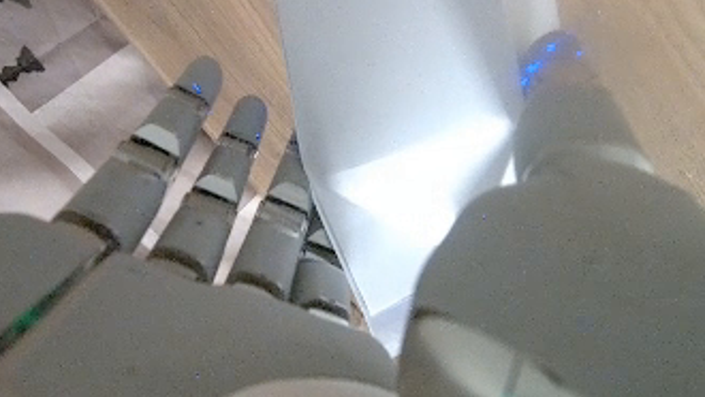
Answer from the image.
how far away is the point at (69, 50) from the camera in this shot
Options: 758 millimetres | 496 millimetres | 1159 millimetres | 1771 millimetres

496 millimetres

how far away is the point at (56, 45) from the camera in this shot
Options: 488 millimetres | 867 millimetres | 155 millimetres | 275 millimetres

488 millimetres

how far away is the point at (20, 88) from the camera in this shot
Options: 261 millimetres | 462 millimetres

462 millimetres

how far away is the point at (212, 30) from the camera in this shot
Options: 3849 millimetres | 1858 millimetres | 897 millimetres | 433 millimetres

433 millimetres

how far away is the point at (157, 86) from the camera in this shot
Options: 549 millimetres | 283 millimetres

549 millimetres

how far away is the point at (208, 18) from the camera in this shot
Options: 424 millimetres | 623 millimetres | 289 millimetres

424 millimetres

